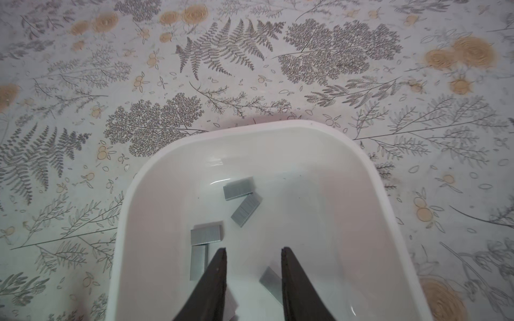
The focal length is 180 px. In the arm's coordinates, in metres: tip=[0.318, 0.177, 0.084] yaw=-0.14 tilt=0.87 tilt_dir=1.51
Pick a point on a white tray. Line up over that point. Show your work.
White tray: at (324, 213)
Spot straight below the gripper: (259, 250)
Offset right in the picture ≈ 0.059 m
Offset up in the picture ≈ 0.027 m
Picture right, in the arm's axes = (cos(yaw), sin(yaw)) = (cos(-0.14), sin(-0.14)) = (0.990, -0.140)
Picture up, in the arm's axes = (-sin(yaw), cos(yaw)) = (0.140, 0.990)
Move = offset right × picture right + offset up × picture up = 0.059 × (0.990, -0.140) + 0.027 × (0.140, 0.990) = (0.062, 0.018) m
Target = tip + move = (0.318, 0.177) + (0.062, 0.018) = (0.380, 0.195) m
Distance to move = √(0.062² + 0.018²) = 0.065 m
Lined up already (within 0.02 m)? 0.065 ≥ 0.02, so no
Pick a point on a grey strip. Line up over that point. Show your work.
Grey strip: at (207, 234)
Spot straight below the gripper: (259, 250)
Offset right in the picture ≈ -0.045 m
Offset up in the picture ≈ 0.012 m
Picture right, in the arm's axes = (cos(yaw), sin(yaw)) = (cos(-0.14), sin(-0.14)) = (0.990, -0.140)
Picture up, in the arm's axes = (-sin(yaw), cos(yaw)) = (0.140, 0.990)
Move = offset right × picture right + offset up × picture up = -0.045 × (0.990, -0.140) + 0.012 × (0.140, 0.990) = (-0.043, 0.018) m
Target = tip + move = (0.318, 0.177) + (-0.043, 0.018) = (0.275, 0.195) m
Distance to move = √((-0.043)² + 0.018²) = 0.047 m
Lined up already (within 0.02 m)? 0.047 ≥ 0.02, so no
